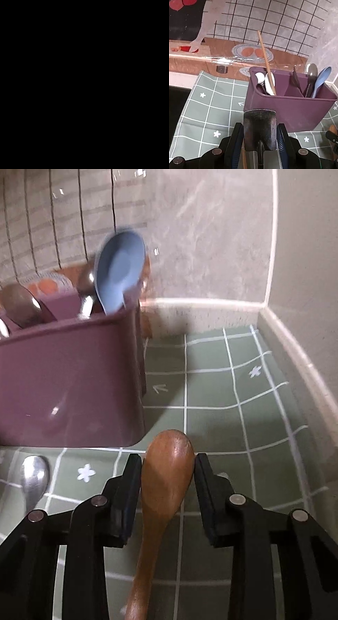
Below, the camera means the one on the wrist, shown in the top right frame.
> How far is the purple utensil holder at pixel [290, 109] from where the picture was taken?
22.4 cm
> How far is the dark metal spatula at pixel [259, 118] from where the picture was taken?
12.4 cm
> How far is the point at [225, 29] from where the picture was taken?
31.7 cm
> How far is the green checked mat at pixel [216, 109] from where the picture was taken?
28.5 cm
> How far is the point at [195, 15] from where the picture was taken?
28.4 cm
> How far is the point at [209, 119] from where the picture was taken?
25.9 cm
